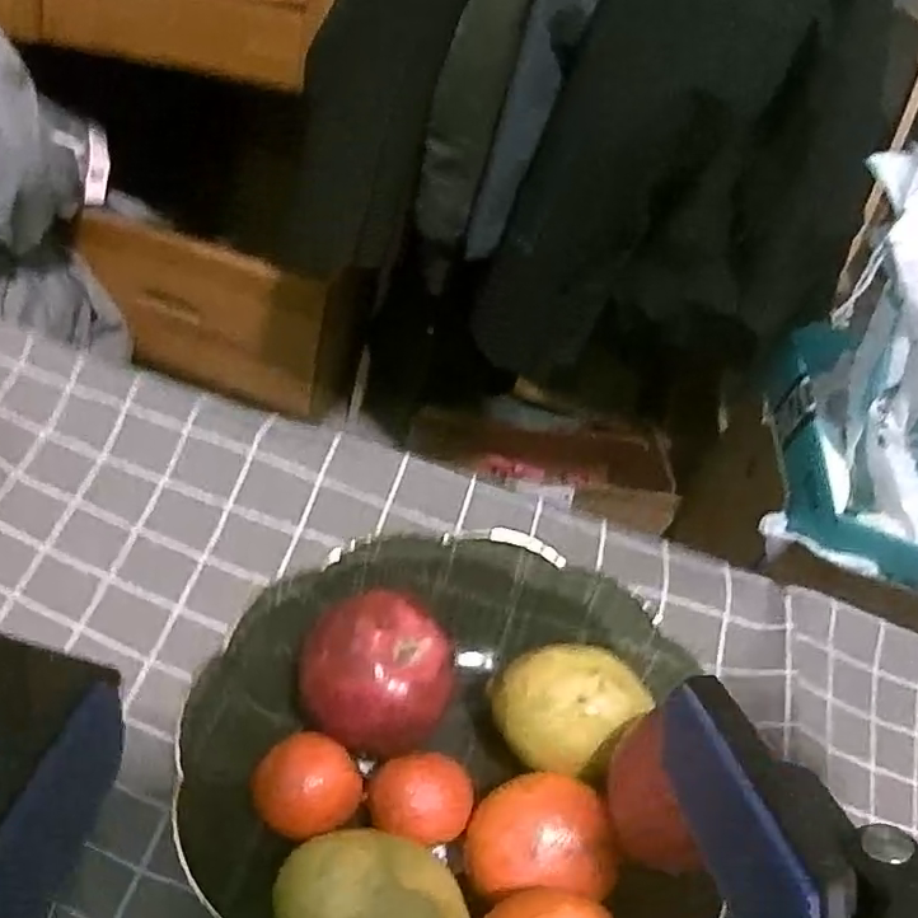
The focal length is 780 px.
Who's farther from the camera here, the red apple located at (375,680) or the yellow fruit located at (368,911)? the red apple
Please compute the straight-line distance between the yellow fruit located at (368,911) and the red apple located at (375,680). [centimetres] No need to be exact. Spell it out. ten centimetres
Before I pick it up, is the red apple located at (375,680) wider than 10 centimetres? nope
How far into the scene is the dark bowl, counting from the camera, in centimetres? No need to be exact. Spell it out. forty centimetres
